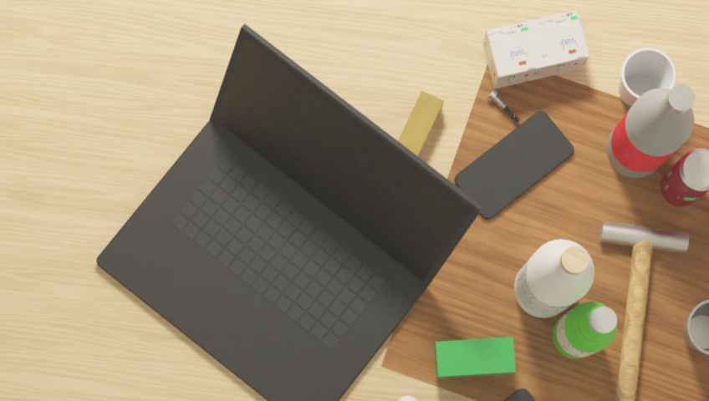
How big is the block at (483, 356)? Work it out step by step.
Physical size ~ 9.9 cm
Opposite edges: (434, 360), (514, 355)
Apparent size = sqrt((514 - 434)**2 + (360 - 355)**2) = 80 px
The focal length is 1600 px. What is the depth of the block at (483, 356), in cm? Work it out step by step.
Depth = focal length * physical size / apparent size = 1600 * 9.9 / 80 = 198.0 cm
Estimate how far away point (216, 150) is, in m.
2.078
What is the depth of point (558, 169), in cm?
208.6
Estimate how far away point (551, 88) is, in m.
2.103
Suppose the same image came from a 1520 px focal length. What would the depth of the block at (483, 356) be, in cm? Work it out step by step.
Depth = focal length * physical size / apparent size = 1520 * 9.9 / 80 = 188.1 cm
